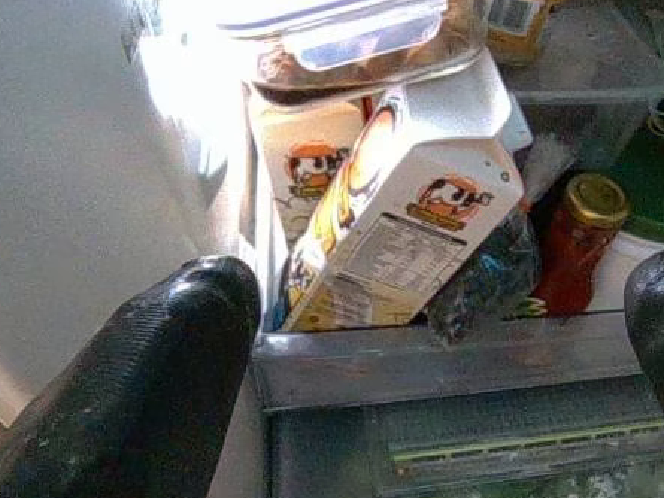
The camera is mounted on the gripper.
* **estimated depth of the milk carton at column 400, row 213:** 12 inches
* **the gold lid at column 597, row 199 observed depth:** 14 inches
